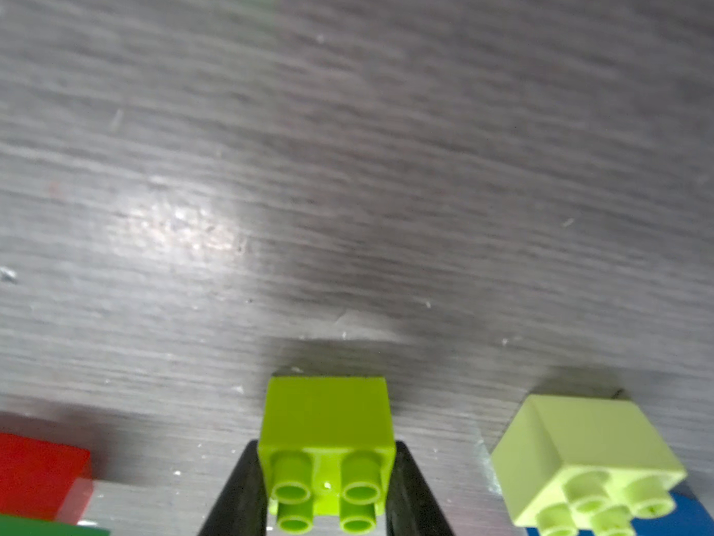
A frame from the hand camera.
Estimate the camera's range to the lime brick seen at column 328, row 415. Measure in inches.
about 3.4 inches
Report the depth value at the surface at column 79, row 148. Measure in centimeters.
about 5.9 centimeters
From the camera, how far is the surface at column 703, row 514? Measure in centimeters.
about 13.7 centimeters
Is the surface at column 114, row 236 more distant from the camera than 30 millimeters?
yes
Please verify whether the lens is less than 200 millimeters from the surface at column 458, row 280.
yes
